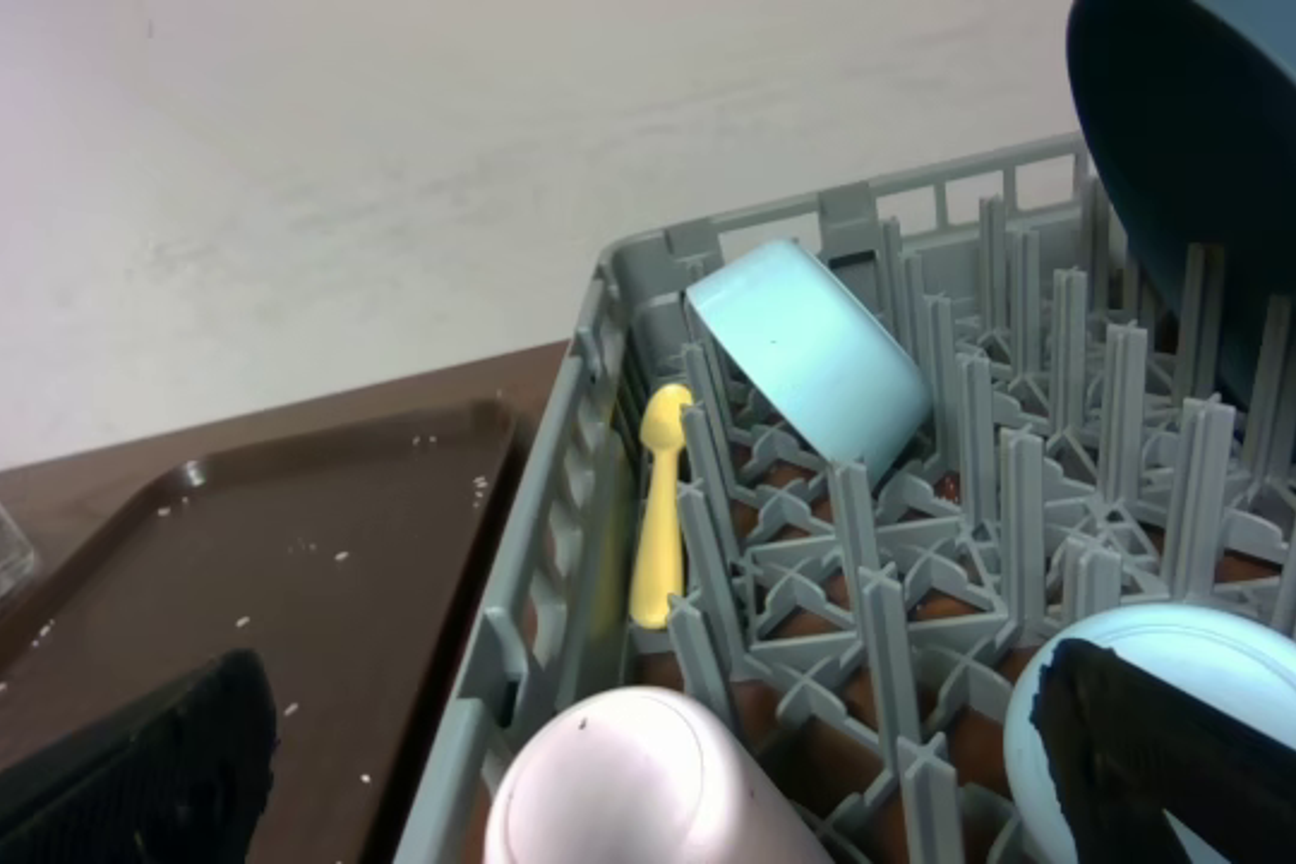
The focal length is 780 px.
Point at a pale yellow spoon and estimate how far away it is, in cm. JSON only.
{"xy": [661, 565], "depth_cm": 33.0}
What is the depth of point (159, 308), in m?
0.63
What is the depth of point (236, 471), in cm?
57.3
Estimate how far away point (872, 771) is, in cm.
24.8
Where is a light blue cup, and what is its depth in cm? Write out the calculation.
Pixel: (800, 334)
Opposite edges: (732, 262), (903, 447)
Size in pixels = √((903 − 732)² + (447 − 262)²) = 252 px
Physical size ≈ 10.5 cm
Depth = focal length × physical size / size in pixels = 780 × 10.5 / 252 = 32.5 cm
